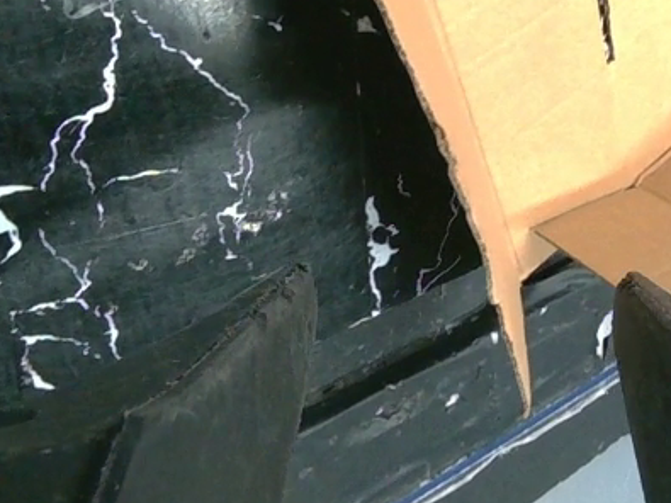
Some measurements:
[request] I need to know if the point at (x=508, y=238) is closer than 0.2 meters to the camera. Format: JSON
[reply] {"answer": false}
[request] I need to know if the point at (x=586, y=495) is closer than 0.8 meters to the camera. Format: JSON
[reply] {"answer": true}
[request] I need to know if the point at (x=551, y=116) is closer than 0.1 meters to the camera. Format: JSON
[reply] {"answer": false}
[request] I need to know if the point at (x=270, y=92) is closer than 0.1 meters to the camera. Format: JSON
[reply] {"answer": false}
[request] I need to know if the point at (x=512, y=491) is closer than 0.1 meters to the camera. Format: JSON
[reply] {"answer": false}
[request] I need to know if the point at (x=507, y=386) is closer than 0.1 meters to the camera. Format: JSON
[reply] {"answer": false}
